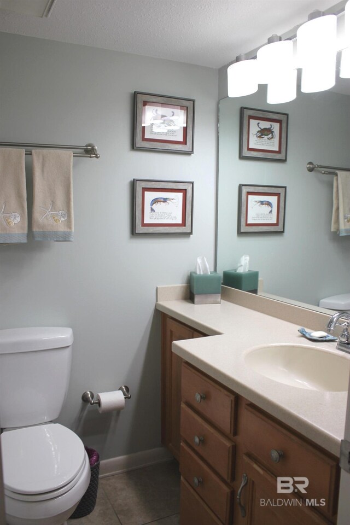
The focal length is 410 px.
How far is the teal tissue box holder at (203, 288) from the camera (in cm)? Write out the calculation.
Edge pixels: (189, 288), (221, 288)
Real size: about 18.0 cm
Size in pixels = 221 - 189 = 32 px
Depth = focal length * real size / size in pixels = 410 * 18.0 / 32 = 230.6 cm
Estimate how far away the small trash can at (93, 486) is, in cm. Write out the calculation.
Edge pixels: (94, 449), (78, 518)
Real size: about 34.7 cm
Size in pixels = sqrt((94 - 78)^2 + (518 - 449)^2) = 71 px
Depth = focal length * real size / size in pixels = 410 * 34.7 / 71 = 200.4 cm
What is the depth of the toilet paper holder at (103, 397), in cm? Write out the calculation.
Edge pixels: (82, 402), (130, 394)
Real size: about 26.0 cm
Size in pixels = sqrt((130 - 82)^2 + (402 - 394)^2) = 49 px
Depth = focal length * real size / size in pixels = 410 * 26.0 / 49 = 217.6 cm
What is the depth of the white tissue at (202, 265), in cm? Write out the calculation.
Edge pixels: (202, 256), (202, 274)
Real size: about 10.1 cm
Size in pixels = 274 - 256 = 18 px
Depth = focal length * real size / size in pixels = 410 * 10.1 / 18 = 230.1 cm
